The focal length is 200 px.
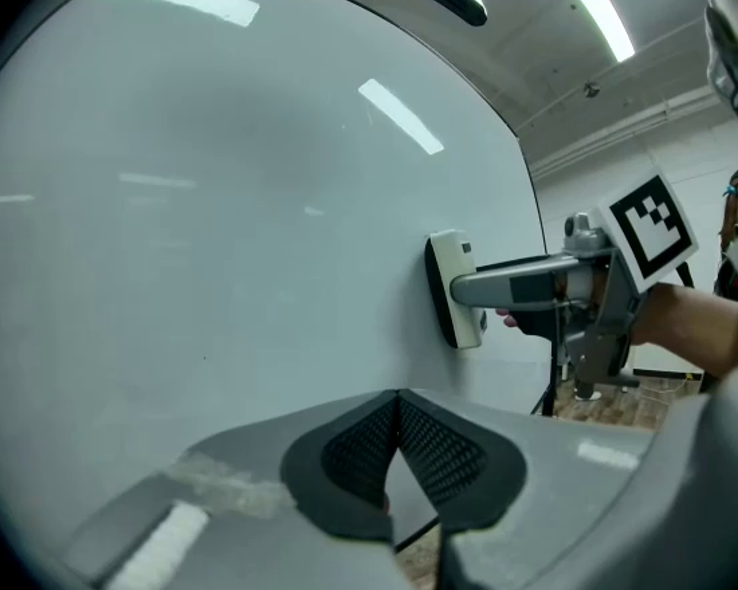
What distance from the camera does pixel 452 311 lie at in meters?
0.177

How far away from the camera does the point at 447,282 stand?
6.94 inches

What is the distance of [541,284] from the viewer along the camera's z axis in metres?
0.114

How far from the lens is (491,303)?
0.140 meters

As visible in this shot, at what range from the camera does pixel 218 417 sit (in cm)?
10.2

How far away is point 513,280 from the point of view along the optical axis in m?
0.126

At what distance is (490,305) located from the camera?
0.142 meters
